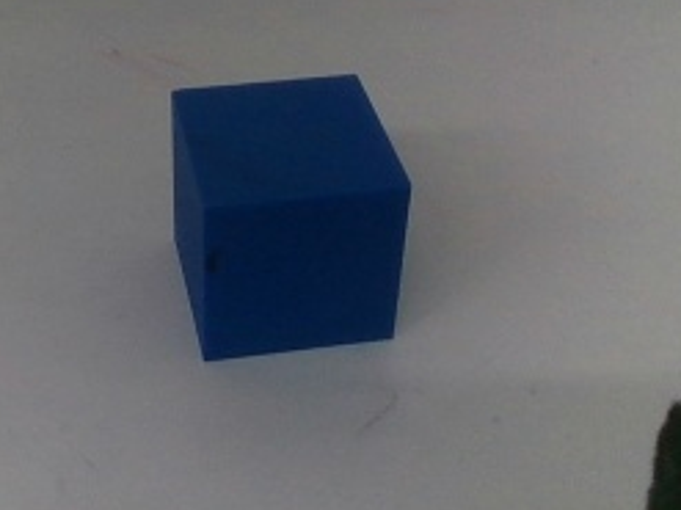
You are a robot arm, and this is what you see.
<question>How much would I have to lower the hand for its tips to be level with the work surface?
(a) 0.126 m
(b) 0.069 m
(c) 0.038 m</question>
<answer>a</answer>
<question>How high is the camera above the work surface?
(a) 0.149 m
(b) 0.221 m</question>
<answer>b</answer>
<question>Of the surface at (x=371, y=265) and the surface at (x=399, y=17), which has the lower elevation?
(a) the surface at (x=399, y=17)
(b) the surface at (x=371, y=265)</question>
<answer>a</answer>
